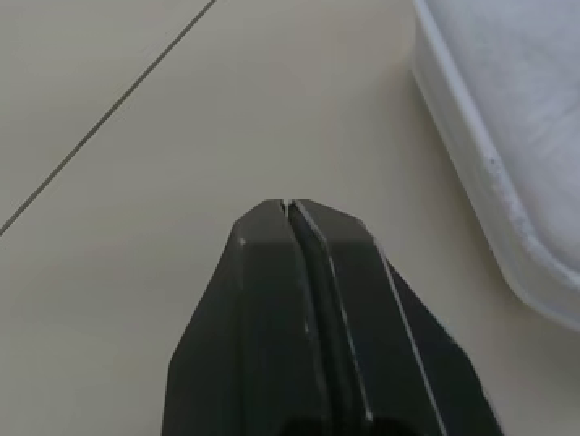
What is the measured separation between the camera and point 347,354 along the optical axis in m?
0.063

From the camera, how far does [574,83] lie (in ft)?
0.412

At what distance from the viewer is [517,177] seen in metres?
0.123

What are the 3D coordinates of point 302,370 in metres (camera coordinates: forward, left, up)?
(0.061, -0.001, -0.014)

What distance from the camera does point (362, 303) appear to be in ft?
0.222

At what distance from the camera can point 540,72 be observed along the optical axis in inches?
5.05

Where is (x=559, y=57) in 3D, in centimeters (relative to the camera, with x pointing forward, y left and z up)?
(12.9, -5.2, 3.1)

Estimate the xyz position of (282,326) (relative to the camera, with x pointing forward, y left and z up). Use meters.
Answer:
(0.065, 0.001, -0.011)

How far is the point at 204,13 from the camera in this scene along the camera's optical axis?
211mm

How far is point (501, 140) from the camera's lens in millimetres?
127

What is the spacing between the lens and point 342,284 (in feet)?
0.228

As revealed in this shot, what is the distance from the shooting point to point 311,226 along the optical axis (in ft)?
0.265
